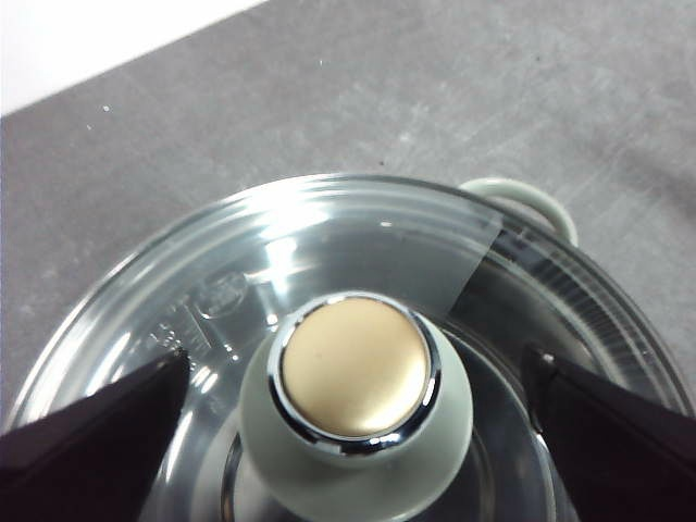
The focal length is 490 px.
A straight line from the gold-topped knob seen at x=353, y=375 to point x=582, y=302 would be 0.127 m long.
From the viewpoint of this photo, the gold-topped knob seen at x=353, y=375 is 0.129 m away.
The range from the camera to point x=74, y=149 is 0.456 m.
